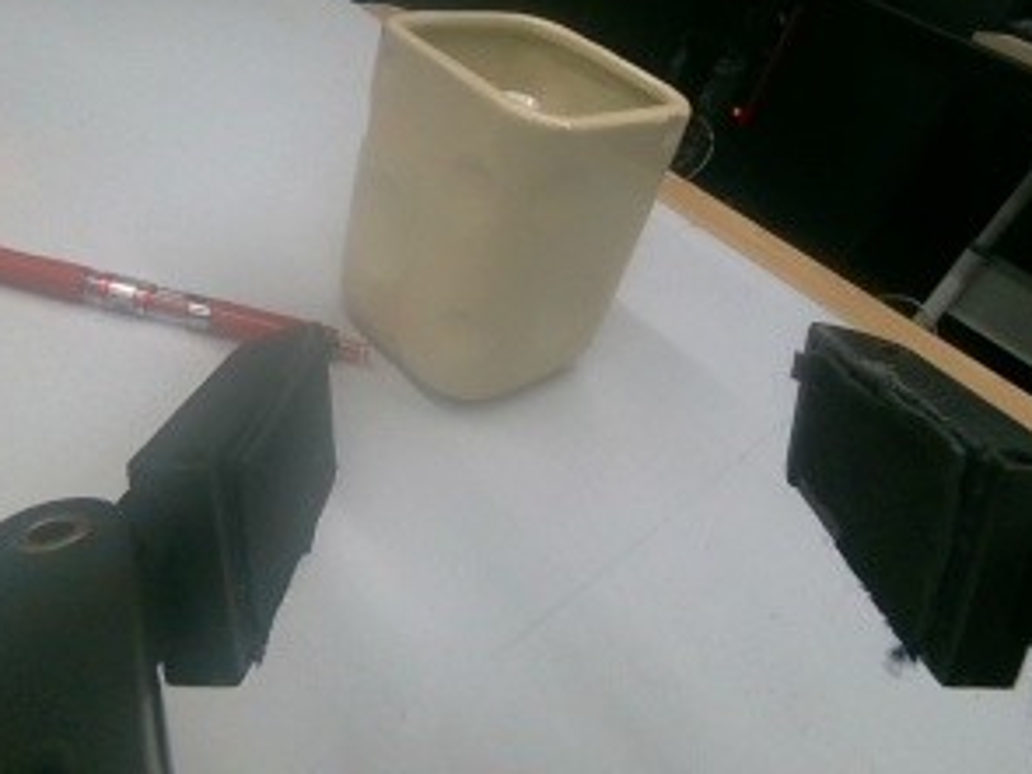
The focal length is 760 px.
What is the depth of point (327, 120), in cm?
41.5
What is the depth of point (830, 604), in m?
0.241
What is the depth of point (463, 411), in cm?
26.4
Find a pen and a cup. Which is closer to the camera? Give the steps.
Pen: pixel (47, 274), depth ≈ 24.8 cm
Cup: pixel (522, 134), depth ≈ 19.9 cm
Comparison: 19.9 < 24.8
Closer to the camera: cup
